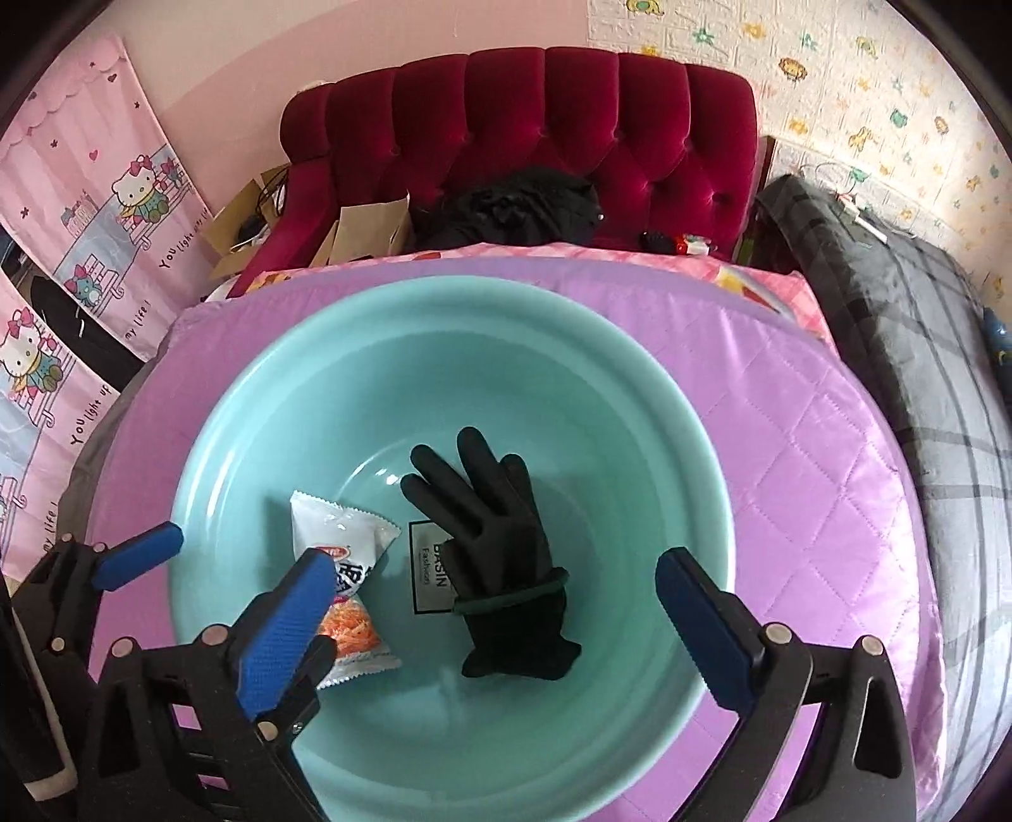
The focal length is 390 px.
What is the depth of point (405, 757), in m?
0.14
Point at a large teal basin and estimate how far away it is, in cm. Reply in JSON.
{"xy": [690, 454], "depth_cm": 14.0}
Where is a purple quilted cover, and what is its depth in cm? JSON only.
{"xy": [823, 454], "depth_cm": 20.8}
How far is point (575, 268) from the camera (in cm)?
31.8
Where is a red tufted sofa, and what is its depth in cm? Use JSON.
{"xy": [537, 127], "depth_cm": 69.1}
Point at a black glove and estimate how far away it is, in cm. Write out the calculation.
Pixel: (500, 550)
Edge pixels: (446, 574), (547, 541)
Size in pixels = √((547 - 446)² + (574 - 541)²) = 106 px
Real size ≈ 5.5 cm
Distance from the camera = focal length × real size / size in pixels = 390 × 5.5 / 106 = 20.2 cm
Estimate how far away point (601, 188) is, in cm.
77.5
